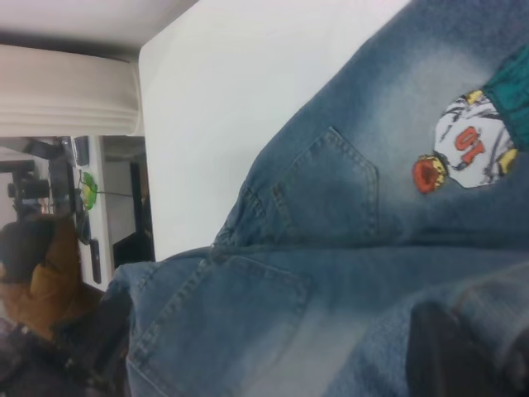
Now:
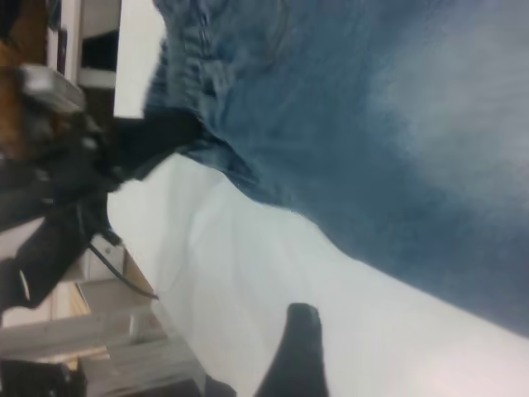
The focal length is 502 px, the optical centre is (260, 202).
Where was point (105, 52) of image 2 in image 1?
[136, 250]
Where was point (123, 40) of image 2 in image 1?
[156, 225]
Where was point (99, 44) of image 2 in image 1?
[128, 245]
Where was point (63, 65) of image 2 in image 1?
[97, 271]
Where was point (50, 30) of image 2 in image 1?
[81, 245]
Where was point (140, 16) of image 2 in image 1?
[168, 202]
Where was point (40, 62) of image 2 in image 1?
[75, 275]
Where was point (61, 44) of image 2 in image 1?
[94, 251]
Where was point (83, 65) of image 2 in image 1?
[115, 266]
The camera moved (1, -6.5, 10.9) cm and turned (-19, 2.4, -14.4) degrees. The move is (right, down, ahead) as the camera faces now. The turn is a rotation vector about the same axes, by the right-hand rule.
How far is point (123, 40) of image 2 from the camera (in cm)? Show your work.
Same point in image 1: (156, 225)
Lens distortion: small
Without the rotation = (156, 225) rotated by (19, -2.4, 14.4) degrees = (147, 24)
Shift in x = 147 - 123 = 24 px
Pixels from centre = 147 - 260 = -113 px
Depth = (focal length * move right - pixels from centre * move ahead) / shift = (502 * 1 - (-113) * 10.9) / 24 = (502 - (-1231.7)) / 24 = 1733.7 / 24 = 72.2 cm
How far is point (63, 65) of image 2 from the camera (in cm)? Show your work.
Same point in image 1: (97, 271)
Lens distortion: small
Without the rotation = (97, 271) rotated by (19, -2.4, 14.4) degrees = (78, 57)
Shift in x = 78 - 63 = 15 px
Pixels from centre = 78 - 260 = -182 px
Depth = (focal length * move right - pixels from centre * move ahead) / shift = (502 * 1 - (-182) * 10.9) / 15 = (502 - (-1983.8)) / 15 = 2485.8 / 15 = 165.7 cm
